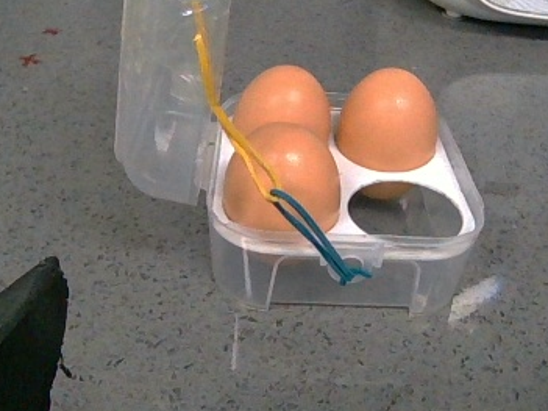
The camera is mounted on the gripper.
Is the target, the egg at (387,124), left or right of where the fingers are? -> Should be right.
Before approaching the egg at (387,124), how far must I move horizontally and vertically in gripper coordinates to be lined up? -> Go 4.0 centimeters right and 4.5 centimeters down.
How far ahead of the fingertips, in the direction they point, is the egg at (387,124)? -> I'd say 14.1 centimeters.
